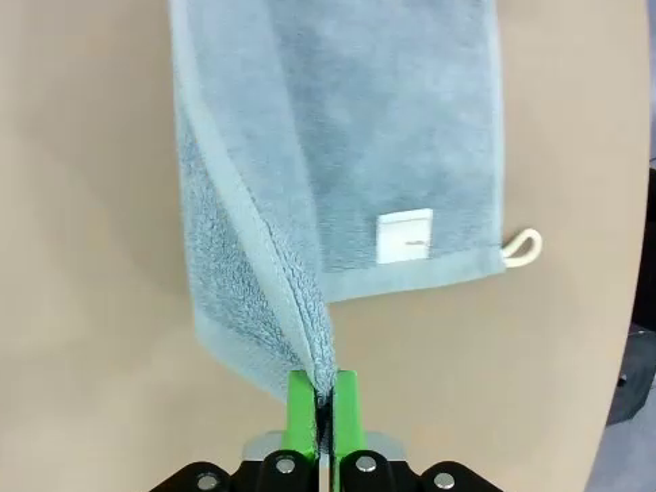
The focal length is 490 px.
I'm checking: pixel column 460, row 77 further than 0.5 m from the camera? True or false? false
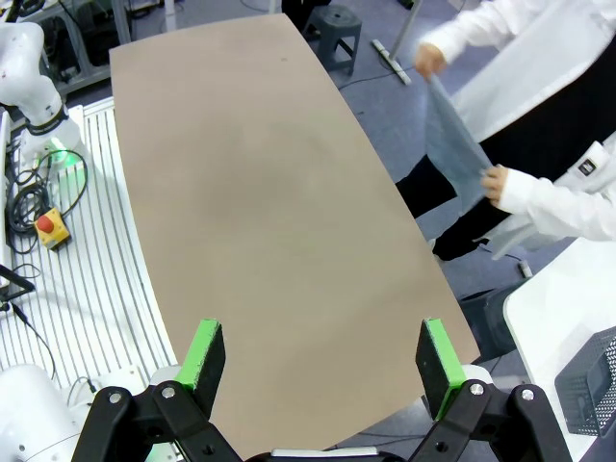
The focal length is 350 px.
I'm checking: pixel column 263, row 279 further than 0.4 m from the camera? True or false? true
